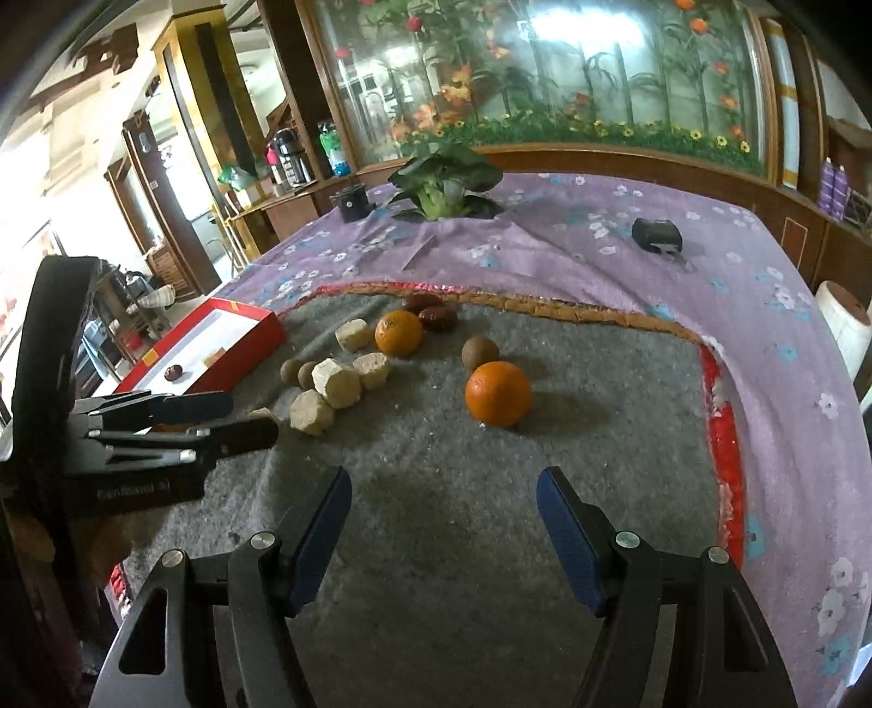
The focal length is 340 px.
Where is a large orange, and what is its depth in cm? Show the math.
Location: (497, 386)
Edge pixels: (465, 394), (531, 394)
Apparent size = 531 - 465 = 66 px
Actual size ~ 3.4 cm
Depth = focal length * actual size / apparent size = 340 * 3.4 / 66 = 17.5 cm
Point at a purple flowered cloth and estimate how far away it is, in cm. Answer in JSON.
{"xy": [561, 239], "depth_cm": 33.0}
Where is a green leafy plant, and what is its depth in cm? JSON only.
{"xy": [437, 180], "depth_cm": 38.0}
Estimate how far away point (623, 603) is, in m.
0.05
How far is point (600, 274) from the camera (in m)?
0.25
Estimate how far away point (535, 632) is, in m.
0.11
